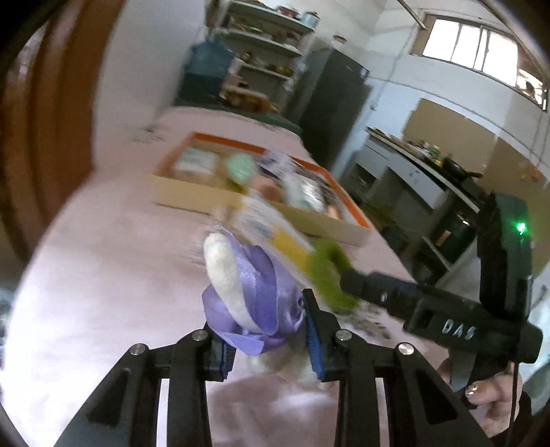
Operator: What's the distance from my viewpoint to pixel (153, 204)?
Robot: approx. 213 millimetres
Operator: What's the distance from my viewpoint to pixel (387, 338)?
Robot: approx. 185 millimetres
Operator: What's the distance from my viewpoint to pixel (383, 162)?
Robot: approx. 1305 millimetres
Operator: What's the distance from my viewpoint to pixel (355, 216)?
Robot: approx. 326 millimetres
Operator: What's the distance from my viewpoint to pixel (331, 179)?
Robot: approx. 413 millimetres
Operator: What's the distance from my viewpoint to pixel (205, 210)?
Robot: approx. 228 millimetres
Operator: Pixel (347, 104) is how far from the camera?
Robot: approx. 1975 millimetres
